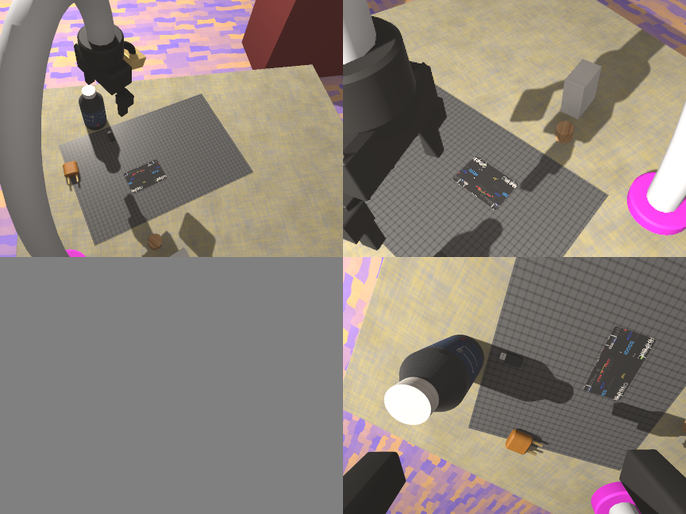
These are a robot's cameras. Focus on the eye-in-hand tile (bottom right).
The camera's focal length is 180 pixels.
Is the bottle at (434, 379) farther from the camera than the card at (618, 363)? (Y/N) N
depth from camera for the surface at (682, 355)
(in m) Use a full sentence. Along the camera's viewing axis, the surface at (682, 355) is 0.224 m out.
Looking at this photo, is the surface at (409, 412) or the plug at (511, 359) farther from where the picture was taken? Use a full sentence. Between the plug at (511, 359) and the surface at (409, 412), the one that lies farther from the camera is the plug at (511, 359).
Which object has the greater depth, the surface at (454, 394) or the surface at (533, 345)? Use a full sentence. Out of the surface at (454, 394) and the surface at (533, 345), the one further from the camera is the surface at (533, 345).
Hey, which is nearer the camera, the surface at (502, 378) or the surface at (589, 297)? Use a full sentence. In the comparison between the surface at (502, 378) and the surface at (589, 297), the closer to the camera is the surface at (589, 297).
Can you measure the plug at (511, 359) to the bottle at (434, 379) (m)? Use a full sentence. A string stretched from the plug at (511, 359) to the bottle at (434, 379) would measure 0.111 m.
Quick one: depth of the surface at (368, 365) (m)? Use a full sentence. The surface at (368, 365) lies at roughly 0.240 m from the camera.
